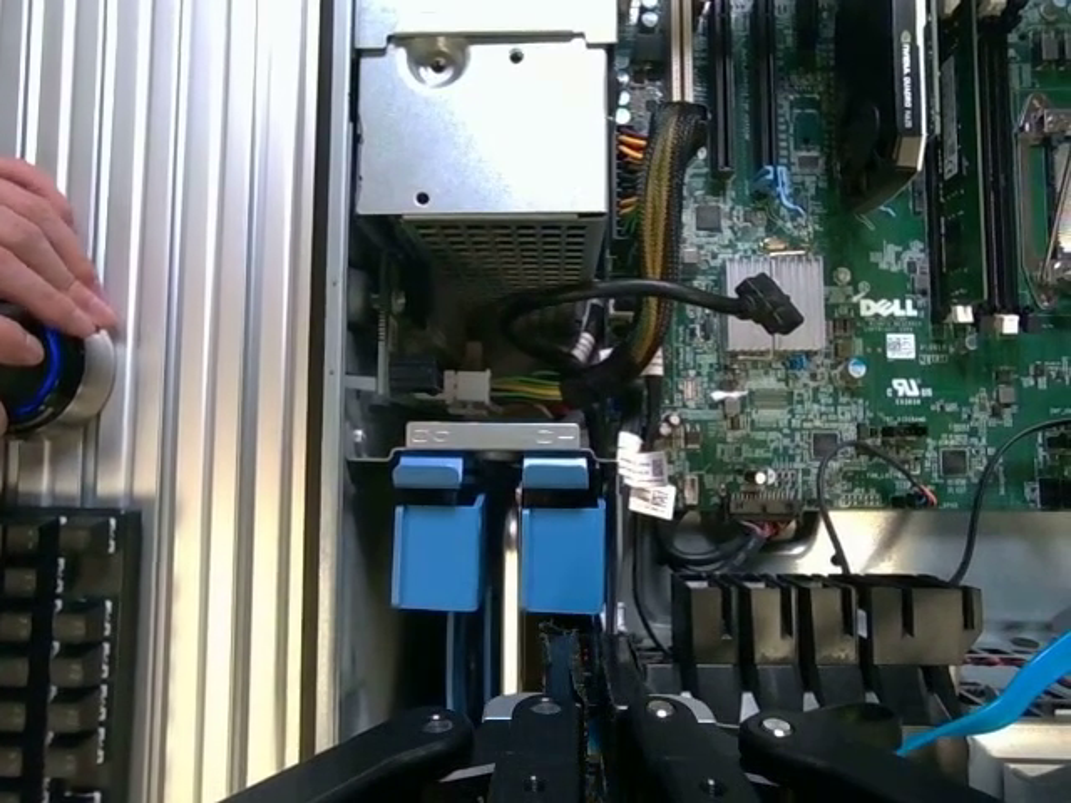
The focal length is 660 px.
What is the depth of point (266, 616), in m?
0.326
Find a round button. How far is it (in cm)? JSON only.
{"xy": [51, 377], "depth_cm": 30.2}
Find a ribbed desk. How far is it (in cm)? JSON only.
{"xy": [201, 335], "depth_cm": 33.8}
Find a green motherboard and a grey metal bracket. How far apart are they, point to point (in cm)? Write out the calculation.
Green motherboard: at (837, 383), depth ≈ 30.3 cm
Grey metal bracket: at (492, 435), depth ≈ 16.8 cm
Offset across the image ≈ 15.2 cm
Depth offset = 30.3 - 16.8 = 13.5 cm
Straight-line distance = √(offset across the image² + depth offset²) = √(15.2² + 13.5²) = 20.3 cm
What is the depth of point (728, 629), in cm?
22.6
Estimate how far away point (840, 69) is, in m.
0.288
